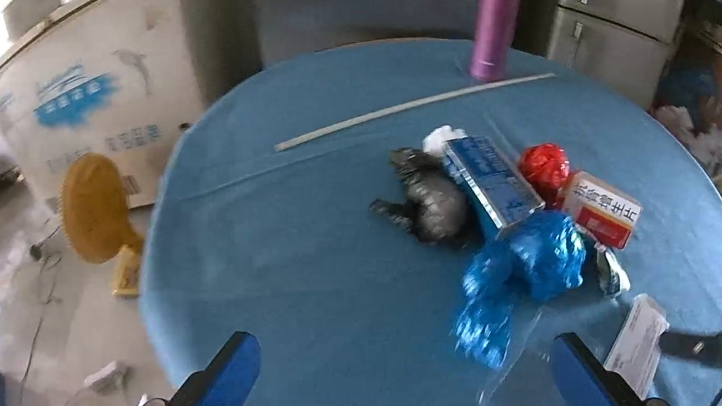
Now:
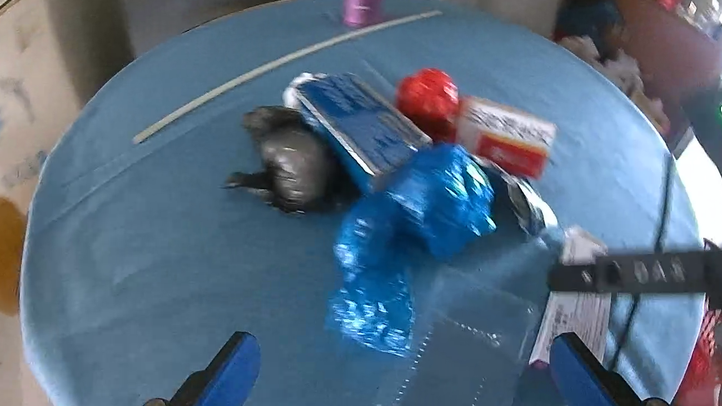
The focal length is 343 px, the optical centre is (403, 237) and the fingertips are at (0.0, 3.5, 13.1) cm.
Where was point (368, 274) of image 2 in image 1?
[484, 302]
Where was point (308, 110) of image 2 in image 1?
[454, 164]
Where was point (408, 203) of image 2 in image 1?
[524, 254]
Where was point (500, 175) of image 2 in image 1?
[592, 242]
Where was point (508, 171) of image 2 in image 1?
[598, 239]
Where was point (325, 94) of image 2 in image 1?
[468, 153]
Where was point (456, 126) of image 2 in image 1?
[564, 196]
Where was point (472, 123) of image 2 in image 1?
[577, 196]
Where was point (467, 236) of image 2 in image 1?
[561, 286]
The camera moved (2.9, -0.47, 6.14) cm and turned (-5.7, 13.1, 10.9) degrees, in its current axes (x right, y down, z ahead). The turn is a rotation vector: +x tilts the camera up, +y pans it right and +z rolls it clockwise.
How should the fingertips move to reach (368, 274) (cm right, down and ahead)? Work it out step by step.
Same point in image 1: (484, 302)
Lens distortion: too large to triangulate
Depth by eye ≈ 18.6 cm
Right of the camera = (x − centre x) × depth ÷ focal length = (368 − 403) × 18.6 ÷ 343 = -1.9 cm
Down from the camera = (y − centre y) × depth ÷ focal length = (274 − 237) × 18.6 ÷ 343 = 2.0 cm
From the fingertips = (right, down, depth) − fingertips = (-1.9, 2.0, 18.6) − (0.0, 3.5, 13.1) = (-1.9, -1.5, 5.5) cm
Between the fingers? no
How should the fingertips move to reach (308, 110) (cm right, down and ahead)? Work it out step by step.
Same point in image 1: (454, 164)
Lens distortion: too large to triangulate
Depth by eye ≈ 21.3 cm
Right of the camera ≈ -6.4 cm
Down from the camera ≈ -8.5 cm
From the fingertips = (right, down, depth) − fingertips = (-6.4, -8.5, 21.3) − (0.0, 3.5, 13.1) = (-6.4, -12.0, 8.2) cm
Between the fingers? no
